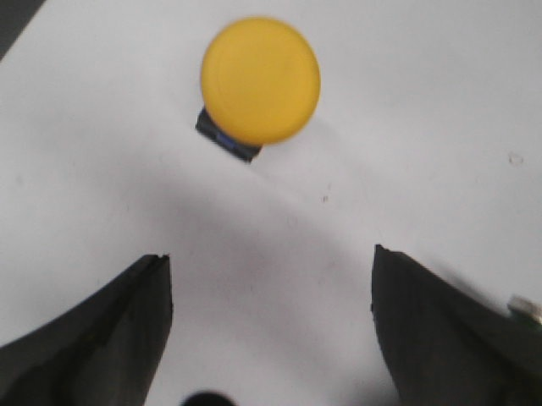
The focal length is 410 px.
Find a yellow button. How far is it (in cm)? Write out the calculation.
Location: (260, 72)
Opposite edges: (260, 18), (260, 145)
Apparent size = 145 - 18 = 127 px
True size ~ 3.9 cm
Distance = focal length * true size / apparent size = 410 * 3.9 / 127 = 12.6 cm
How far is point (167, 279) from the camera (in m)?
0.112
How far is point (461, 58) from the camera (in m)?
0.225
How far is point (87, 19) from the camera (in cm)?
19.5
